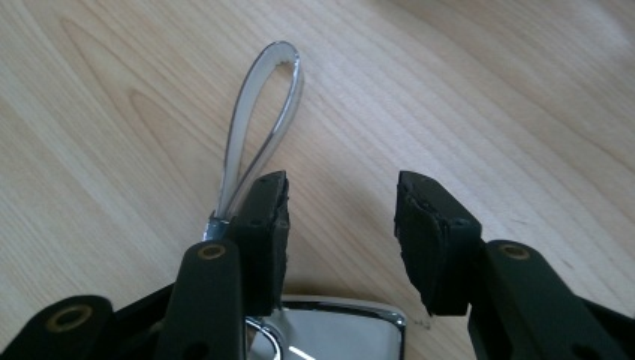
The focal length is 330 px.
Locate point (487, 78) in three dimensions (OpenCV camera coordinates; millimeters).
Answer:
(74, -43, 140)

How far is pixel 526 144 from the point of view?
5.40 inches

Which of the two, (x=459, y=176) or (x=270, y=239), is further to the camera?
(x=459, y=176)

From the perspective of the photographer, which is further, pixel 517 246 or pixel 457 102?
pixel 457 102

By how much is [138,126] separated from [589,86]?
0.198 meters

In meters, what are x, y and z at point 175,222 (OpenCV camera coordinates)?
(-0.063, 0.019, 0.145)

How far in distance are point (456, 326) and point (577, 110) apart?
4.11 inches

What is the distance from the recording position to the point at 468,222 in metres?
0.072

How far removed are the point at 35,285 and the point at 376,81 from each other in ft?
0.590

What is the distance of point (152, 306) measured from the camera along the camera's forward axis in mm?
65

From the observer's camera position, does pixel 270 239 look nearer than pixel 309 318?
Yes

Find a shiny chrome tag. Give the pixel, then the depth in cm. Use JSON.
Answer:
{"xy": [337, 330], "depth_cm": 13.0}

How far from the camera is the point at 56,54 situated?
153mm

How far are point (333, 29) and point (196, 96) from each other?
0.069 metres

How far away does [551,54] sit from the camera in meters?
0.138

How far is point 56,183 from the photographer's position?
0.150 meters

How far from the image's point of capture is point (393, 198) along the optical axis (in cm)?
14.0

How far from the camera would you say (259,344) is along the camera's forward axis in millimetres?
131
